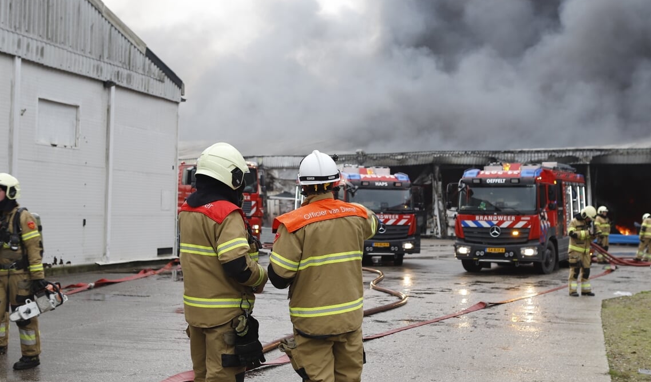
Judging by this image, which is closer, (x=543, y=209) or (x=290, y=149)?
(x=543, y=209)

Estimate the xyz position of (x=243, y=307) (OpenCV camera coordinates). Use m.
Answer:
(-0.44, 0.62, 3.69)

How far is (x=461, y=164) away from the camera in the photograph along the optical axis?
30.7 metres

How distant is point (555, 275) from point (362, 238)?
42.7 ft

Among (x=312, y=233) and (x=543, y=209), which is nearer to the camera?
(x=312, y=233)

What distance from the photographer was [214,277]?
3.66 m

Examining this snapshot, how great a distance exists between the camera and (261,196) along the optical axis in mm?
22077

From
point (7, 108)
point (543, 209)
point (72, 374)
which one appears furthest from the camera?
point (543, 209)

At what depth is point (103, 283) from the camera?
12.1 m

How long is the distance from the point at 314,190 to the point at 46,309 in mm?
3242

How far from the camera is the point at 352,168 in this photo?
18.2 meters

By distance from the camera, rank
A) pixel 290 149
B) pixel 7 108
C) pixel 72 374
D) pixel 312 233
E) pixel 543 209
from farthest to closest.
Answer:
pixel 290 149
pixel 543 209
pixel 7 108
pixel 72 374
pixel 312 233

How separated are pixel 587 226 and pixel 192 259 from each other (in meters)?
9.37

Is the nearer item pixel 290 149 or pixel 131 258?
pixel 131 258

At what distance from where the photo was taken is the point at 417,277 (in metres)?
14.9

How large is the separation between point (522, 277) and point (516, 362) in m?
9.24

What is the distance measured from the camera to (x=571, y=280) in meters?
11.6

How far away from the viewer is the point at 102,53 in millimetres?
15701

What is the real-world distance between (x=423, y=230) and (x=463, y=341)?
25181mm

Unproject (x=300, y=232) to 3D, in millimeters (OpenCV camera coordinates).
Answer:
(-131, 216, 3627)

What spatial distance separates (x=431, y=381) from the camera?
5.56m

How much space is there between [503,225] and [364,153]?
55.4ft

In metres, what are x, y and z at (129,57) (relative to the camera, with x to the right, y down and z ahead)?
(-4.72, -3.22, 16.51)
